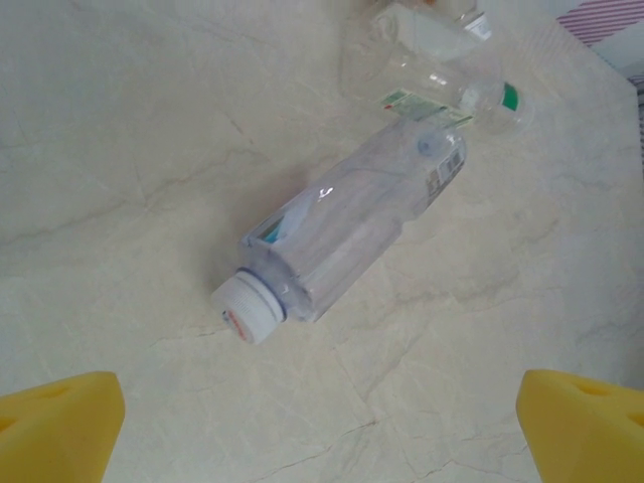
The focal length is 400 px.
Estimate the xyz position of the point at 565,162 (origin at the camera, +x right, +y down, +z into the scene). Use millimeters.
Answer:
(273, -88, 430)

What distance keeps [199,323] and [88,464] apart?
12.1cm

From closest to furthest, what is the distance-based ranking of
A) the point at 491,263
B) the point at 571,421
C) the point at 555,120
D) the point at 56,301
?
the point at 571,421 < the point at 56,301 < the point at 491,263 < the point at 555,120

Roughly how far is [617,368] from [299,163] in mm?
446

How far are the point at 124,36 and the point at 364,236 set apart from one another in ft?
0.519

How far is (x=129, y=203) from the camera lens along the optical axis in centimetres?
18.9

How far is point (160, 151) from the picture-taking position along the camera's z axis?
0.655ft

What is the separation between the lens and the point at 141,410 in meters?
0.181

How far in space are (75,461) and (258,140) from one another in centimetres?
18.5

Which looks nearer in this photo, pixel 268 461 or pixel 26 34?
pixel 26 34

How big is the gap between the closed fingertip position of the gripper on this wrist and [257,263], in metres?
0.098

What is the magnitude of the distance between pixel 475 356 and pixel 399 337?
0.084 meters

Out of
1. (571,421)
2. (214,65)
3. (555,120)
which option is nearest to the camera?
(571,421)

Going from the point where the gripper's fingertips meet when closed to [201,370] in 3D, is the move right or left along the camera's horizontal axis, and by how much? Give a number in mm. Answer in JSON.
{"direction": "left", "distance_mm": 58}

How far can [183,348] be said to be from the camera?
0.195m

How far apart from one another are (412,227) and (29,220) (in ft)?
0.750

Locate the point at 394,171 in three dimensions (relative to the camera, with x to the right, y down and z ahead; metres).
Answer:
(0.043, -0.039, 0.218)

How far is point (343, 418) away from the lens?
24.0 centimetres

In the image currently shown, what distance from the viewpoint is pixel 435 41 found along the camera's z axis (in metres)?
0.261

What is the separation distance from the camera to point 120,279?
18.3 cm

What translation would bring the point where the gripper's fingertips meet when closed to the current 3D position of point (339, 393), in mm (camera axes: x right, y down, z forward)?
(13, 57, 147)

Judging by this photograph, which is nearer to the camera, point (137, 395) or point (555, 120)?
point (137, 395)

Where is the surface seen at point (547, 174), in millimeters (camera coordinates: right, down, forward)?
(240, -71, 407)

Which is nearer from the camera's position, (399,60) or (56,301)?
(56,301)

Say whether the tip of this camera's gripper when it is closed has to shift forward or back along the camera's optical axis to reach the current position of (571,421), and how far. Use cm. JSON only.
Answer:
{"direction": "back", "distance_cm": 1.7}

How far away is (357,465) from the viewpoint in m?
0.241

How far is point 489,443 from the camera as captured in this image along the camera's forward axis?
1.014 feet
